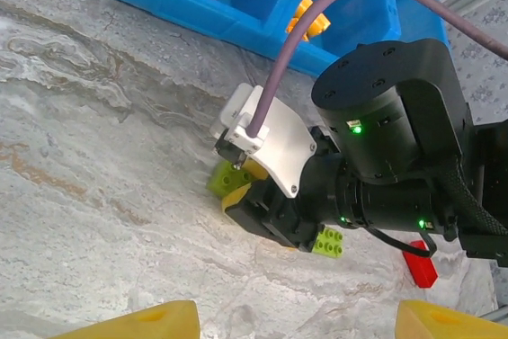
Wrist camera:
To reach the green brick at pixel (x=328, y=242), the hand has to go right.
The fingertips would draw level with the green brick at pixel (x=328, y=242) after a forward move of 27.9 cm.
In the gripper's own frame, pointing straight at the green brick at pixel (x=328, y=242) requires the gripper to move down.
